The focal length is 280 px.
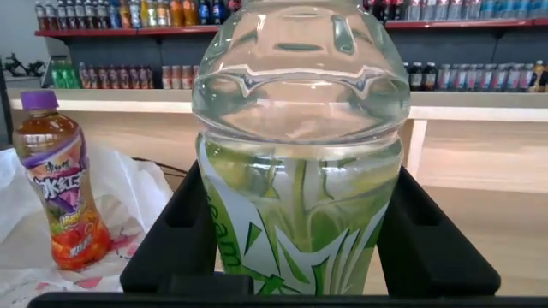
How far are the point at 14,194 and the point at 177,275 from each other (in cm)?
46.7

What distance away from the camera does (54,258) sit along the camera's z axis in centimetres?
35.7

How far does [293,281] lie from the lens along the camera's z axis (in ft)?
0.28

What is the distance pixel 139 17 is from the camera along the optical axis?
1726mm

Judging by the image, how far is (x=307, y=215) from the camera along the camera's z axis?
7.5 centimetres

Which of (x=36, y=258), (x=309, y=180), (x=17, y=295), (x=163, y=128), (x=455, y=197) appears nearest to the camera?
(x=309, y=180)

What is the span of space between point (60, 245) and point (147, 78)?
180.8cm

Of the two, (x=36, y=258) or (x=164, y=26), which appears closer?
(x=36, y=258)

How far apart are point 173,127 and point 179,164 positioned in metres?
0.09

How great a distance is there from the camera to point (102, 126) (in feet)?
2.07

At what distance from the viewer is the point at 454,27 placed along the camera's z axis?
5.355 feet

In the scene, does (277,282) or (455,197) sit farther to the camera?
(455,197)

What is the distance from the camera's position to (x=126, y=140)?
24.93 inches

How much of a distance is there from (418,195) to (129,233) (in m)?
0.43

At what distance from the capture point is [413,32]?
175.2 cm

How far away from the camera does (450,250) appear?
70 millimetres

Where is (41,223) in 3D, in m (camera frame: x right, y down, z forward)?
(-0.341, 0.107, 0.413)

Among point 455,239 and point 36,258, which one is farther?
point 36,258

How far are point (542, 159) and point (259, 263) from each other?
62.0cm

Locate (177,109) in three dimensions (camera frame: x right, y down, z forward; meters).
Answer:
(-0.159, -0.072, 0.471)

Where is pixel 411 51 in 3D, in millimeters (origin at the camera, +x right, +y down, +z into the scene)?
(898, -645, 1800)

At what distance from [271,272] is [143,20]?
6.627ft

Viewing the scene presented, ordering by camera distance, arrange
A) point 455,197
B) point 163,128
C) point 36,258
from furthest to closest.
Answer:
point 163,128 > point 455,197 > point 36,258
